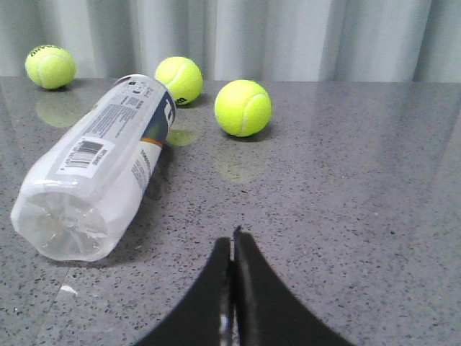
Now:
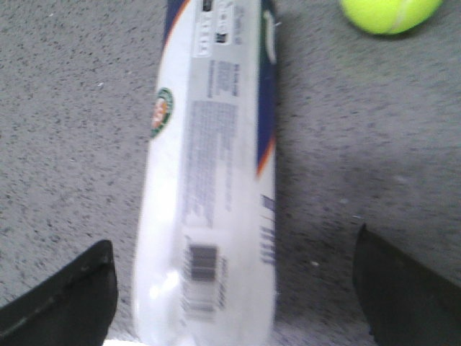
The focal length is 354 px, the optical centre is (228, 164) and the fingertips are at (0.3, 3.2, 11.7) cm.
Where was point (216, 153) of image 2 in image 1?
[117, 119]
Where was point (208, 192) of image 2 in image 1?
[104, 128]
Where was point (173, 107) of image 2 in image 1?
[96, 107]
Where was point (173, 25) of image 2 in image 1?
[109, 89]
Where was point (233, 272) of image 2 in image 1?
[110, 155]
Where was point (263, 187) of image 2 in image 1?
[144, 148]
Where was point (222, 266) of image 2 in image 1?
[102, 151]
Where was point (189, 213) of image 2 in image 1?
[88, 132]
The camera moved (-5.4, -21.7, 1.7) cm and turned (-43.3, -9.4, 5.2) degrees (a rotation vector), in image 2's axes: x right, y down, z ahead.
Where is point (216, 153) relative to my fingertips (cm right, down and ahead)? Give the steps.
Same point in image 1: (117, 119)
Lens distortion: small
With the camera's turn undone = (117, 119) rotated by (43.3, 9.4, -5.2) degrees = (119, -235)
Disparity in y = -235 - 153 = -388 px
Pixels from centre = -235 - 164 = -399 px
Depth = (focal length × move down - pixels from centre × move ahead) / disparity = (354 × (-21.7) - (-399) × 1.7) / (-388) = (-7681.8 - (-678.3)) / (-388) = -7003.5 / (-388) = 18.1 cm
Right of the camera = (x - centre x) × depth / focal length = (216 - 228) × 18.1 / 354 = -0.6 cm
Down from the camera = (y - centre y) × depth / focal length = (153 - 164) × 18.1 / 354 = -0.6 cm
Offset = (right, down, depth) - fingertips = (-0.6, -0.6, 18.1) - (0.3, 3.2, 11.7) = (-0.9, -3.8, 6.4) cm
Would closing now pinch that exact spot? no
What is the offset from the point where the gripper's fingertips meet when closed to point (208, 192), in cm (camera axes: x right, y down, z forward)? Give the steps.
Same point in image 1: (104, 128)
Lens distortion: small
With the camera's turn undone = (104, 128) rotated by (43.3, 9.4, -5.2) degrees = (107, -212)
Disparity in y = -212 - 192 = -404 px
Pixels from centre = -212 - 164 = -376 px
Depth = (focal length × move down - pixels from centre × move ahead) / disparity = (354 × (-21.7) - (-376) × 1.7) / (-404) = (-7681.8 - (-639.2)) / (-404) = -7042.6 / (-404) = 17.4 cm
Right of the camera = (x - centre x) × depth / focal length = (208 - 228) × 17.4 / 354 = -1.0 cm
Down from the camera = (y - centre y) × depth / focal length = (192 - 164) × 17.4 / 354 = 1.4 cm
Offset = (right, down, depth) - fingertips = (-1.0, 1.4, 17.4) - (0.3, 3.2, 11.7) = (-1.3, -1.8, 5.7) cm
Would closing now pinch that exact spot? no
